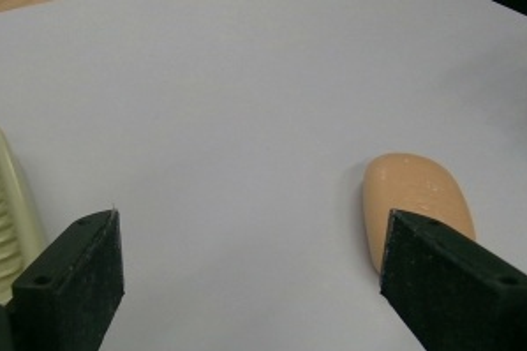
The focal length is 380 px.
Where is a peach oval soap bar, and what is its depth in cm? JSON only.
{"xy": [409, 184], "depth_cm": 21.1}
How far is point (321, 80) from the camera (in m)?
0.31
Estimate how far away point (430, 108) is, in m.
0.29
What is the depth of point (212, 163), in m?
0.24
